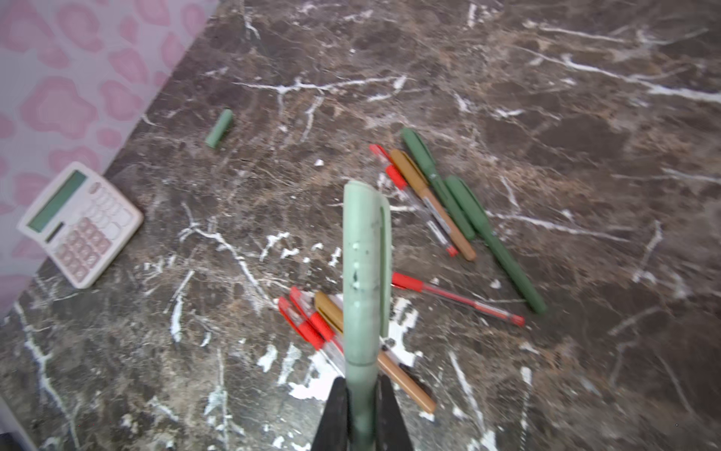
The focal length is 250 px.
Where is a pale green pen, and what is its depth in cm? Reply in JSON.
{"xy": [364, 311], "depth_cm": 8.5}
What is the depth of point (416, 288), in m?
0.237
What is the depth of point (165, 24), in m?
0.499
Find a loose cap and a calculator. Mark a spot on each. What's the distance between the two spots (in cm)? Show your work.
Loose cap: at (219, 129), depth ≈ 36.9 cm
Calculator: at (79, 223), depth ≈ 35.9 cm
Difference across the image ≈ 23.3 cm
Depth difference = 36.9 - 35.9 = 1.0 cm
Total distance = √(difference across the image² + depth difference²) = √(23.3² + 1.0²) = 23.3 cm
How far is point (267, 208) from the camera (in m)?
0.317
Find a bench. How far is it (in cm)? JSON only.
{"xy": [545, 77], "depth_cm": 28.1}
